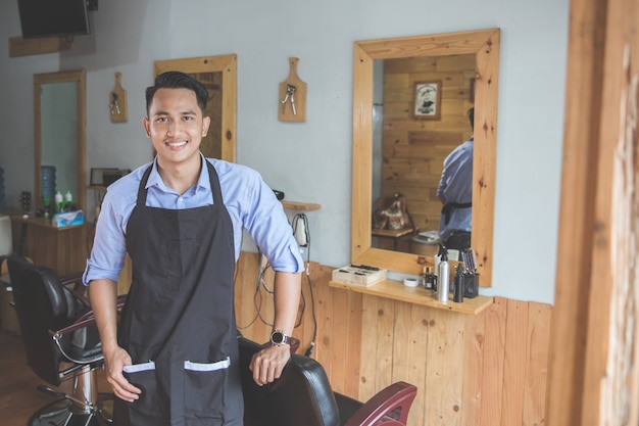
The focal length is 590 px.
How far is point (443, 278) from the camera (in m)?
2.434
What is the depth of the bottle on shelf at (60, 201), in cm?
415.6
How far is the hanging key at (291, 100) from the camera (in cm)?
303.0
